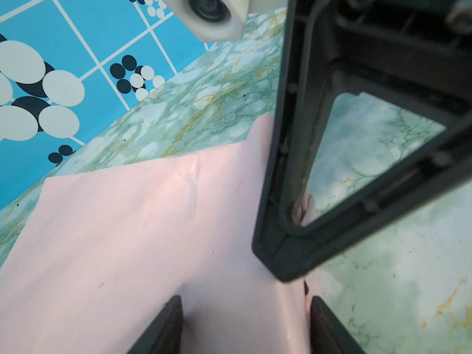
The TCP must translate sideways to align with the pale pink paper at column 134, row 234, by 6.3 cm to the left.
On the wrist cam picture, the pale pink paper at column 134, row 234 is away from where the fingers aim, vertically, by 0.5 cm up.
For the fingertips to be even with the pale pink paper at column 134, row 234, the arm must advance 4.0 cm.
